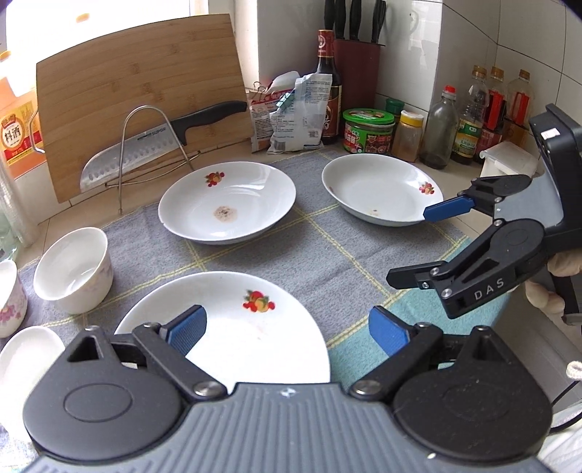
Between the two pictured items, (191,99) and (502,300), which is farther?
(191,99)

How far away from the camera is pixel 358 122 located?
17.60 inches

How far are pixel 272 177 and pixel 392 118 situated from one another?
0.884 ft

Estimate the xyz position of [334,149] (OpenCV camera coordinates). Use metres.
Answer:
(0.094, -0.191, 0.521)

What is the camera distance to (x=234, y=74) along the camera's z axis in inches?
15.40

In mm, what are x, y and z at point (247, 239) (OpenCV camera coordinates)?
(-48, -5, 320)

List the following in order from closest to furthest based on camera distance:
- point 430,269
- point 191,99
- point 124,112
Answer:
point 430,269 < point 124,112 < point 191,99

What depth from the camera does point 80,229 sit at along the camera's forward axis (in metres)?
0.255

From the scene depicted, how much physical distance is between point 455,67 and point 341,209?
0.415m

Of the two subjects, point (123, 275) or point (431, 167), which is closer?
point (123, 275)

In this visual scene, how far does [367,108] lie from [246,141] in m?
0.278

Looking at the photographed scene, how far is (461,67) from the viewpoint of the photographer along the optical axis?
388 millimetres

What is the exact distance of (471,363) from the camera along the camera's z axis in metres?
0.060

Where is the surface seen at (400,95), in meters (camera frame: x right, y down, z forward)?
(0.244, -0.321, 0.489)

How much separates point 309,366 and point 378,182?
1.064ft

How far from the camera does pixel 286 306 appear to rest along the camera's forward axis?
0.222 metres

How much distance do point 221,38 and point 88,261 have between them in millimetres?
405

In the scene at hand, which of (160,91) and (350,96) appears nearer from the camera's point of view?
(160,91)

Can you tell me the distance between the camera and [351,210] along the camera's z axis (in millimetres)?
326

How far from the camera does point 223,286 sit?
0.782 ft

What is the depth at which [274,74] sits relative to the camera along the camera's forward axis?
48.7cm

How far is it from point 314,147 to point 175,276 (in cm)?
35.4

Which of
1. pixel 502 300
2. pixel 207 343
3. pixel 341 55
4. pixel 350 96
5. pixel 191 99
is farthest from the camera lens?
pixel 350 96
